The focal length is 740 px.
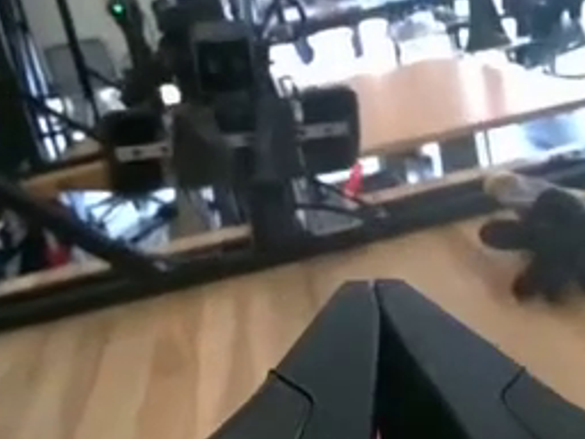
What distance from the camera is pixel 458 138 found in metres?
1.830

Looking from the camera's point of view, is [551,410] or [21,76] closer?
[551,410]

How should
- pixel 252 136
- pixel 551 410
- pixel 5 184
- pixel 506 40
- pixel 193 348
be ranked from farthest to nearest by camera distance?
pixel 506 40, pixel 5 184, pixel 193 348, pixel 252 136, pixel 551 410

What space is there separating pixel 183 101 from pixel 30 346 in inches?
12.54

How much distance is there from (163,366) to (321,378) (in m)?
0.558

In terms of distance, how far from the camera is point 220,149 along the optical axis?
0.507 meters

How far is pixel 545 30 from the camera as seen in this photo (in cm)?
364.5

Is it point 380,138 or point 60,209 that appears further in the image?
point 380,138

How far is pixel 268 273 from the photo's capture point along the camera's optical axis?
2.513 ft

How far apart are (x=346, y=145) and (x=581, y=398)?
0.797ft

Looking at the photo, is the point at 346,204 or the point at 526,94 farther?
the point at 526,94

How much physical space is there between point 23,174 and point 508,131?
4.224 feet

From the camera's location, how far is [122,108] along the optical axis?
1.814 ft

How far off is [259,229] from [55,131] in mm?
1692

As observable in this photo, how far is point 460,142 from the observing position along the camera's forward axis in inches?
72.29

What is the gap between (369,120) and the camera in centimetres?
214.7

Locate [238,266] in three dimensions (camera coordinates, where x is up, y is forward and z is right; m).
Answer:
(-0.047, 0.773, -0.054)

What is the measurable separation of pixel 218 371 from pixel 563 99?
60.84 inches

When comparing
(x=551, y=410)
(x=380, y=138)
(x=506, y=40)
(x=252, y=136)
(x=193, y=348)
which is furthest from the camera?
(x=506, y=40)

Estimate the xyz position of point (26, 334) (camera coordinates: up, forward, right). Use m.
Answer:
(-0.113, 0.757, -0.262)

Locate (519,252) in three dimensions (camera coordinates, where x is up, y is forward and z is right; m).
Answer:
(-0.029, 0.662, 0.204)

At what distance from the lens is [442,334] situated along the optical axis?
8.6 cm

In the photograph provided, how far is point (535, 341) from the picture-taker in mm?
511
